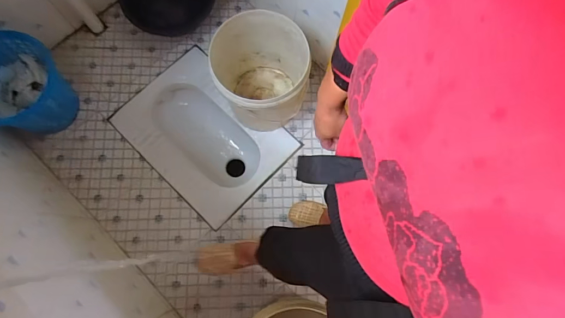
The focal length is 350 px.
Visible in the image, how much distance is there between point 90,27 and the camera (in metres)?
1.232

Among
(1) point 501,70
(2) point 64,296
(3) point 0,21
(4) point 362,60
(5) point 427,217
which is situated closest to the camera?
(1) point 501,70

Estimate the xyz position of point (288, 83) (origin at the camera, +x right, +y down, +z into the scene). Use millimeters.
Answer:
(23, -274, 1279)

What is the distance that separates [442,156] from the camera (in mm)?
186

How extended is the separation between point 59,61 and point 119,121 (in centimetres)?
27.9

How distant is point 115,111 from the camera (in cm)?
123.2

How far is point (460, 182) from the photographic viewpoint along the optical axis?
0.588ft

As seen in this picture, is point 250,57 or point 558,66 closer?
point 558,66

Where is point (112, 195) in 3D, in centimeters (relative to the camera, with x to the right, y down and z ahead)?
(-56.0, 12.0, 116.4)

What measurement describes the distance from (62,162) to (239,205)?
600 mm

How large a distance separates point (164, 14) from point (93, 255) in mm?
914

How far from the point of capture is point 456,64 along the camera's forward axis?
18.3 centimetres

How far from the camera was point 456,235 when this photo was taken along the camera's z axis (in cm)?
18.6

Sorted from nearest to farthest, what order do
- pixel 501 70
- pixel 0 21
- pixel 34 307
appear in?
1. pixel 501 70
2. pixel 34 307
3. pixel 0 21

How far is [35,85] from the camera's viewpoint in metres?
1.065

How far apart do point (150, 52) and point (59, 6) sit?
0.958 ft

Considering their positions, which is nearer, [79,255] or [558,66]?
[558,66]

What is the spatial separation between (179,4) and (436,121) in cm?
137.9

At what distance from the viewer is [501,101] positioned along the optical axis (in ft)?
0.525

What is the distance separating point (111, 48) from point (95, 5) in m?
0.146

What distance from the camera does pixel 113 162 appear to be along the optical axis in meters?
1.185

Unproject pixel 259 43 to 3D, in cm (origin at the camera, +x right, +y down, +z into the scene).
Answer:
(-7.5, -37.3, 114.0)

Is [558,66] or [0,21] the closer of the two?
[558,66]
